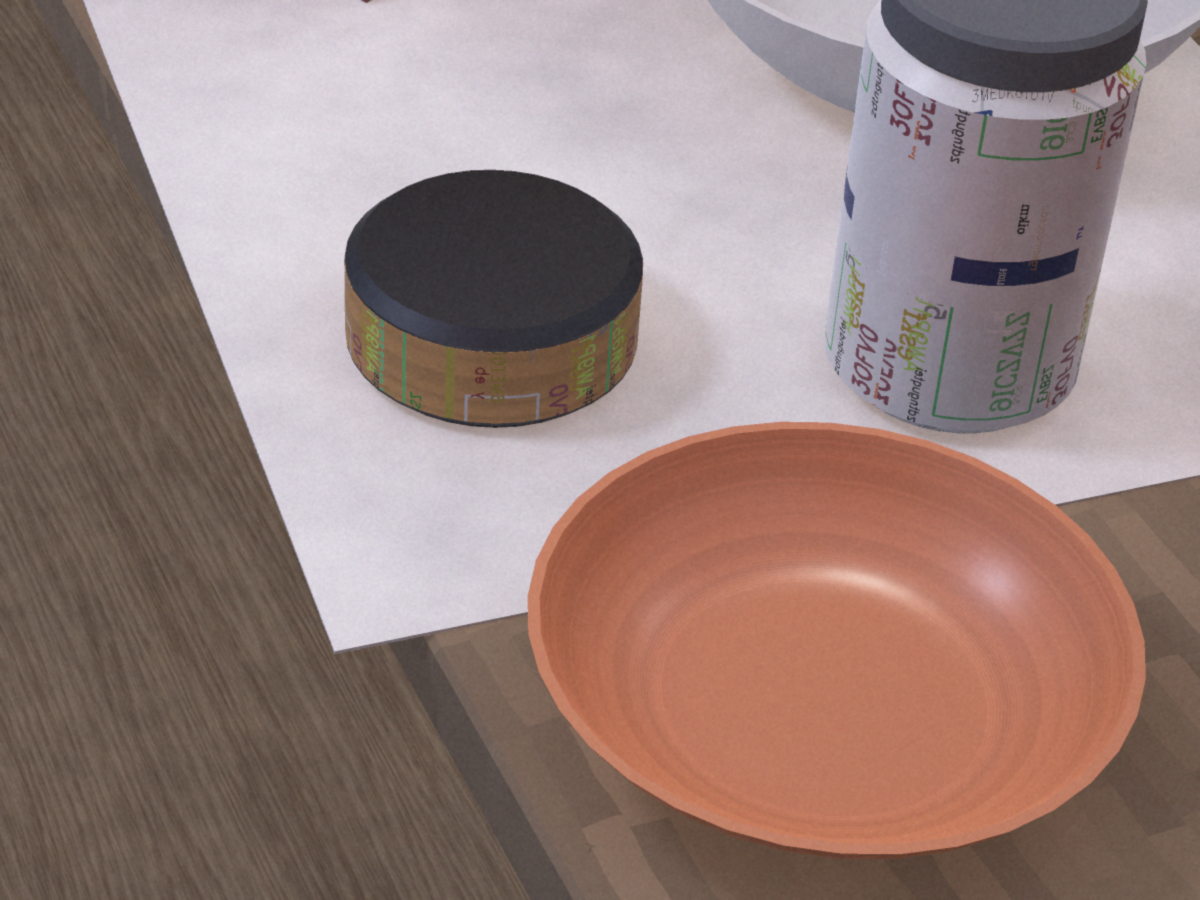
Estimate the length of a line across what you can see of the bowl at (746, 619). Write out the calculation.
True size ≈ 15.0 cm
Endpoints: (533, 570), (1138, 710)
Apparent size = sqrt((1138 - 533)^2 + (710 - 570)^2) = 621 px
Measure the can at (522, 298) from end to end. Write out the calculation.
True size ≈ 8.3 cm
Endpoints: (345, 298), (640, 298)
Apparent size = 640 - 345 = 295 px
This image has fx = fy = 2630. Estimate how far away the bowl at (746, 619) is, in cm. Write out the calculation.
Distance from the camera = focal length * true size / apparent size = 2630 * 15.0 / 621 = 63.5 cm
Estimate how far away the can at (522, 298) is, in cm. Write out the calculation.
Distance from the camera = focal length * true size / apparent size = 2630 * 8.3 / 295 = 74.0 cm
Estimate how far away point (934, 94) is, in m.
0.677
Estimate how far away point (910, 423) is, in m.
0.748
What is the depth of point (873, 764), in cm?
64.2
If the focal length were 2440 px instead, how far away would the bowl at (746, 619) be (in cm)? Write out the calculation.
Distance from the camera = focal length * true size / apparent size = 2440 * 15.0 / 621 = 58.9 cm
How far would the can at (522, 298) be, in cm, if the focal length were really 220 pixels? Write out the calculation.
Distance from the camera = focal length * true size / apparent size = 220 * 8.3 / 295 = 6.2 cm
